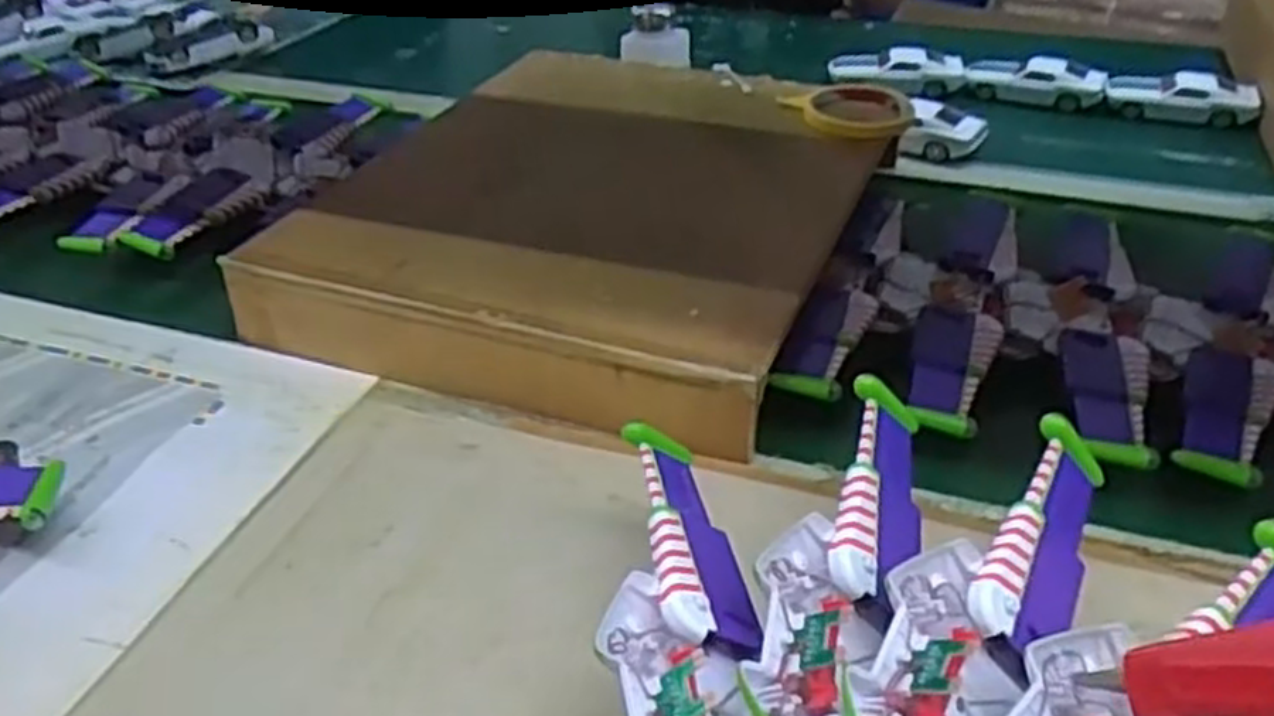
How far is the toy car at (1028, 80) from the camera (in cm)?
105.3
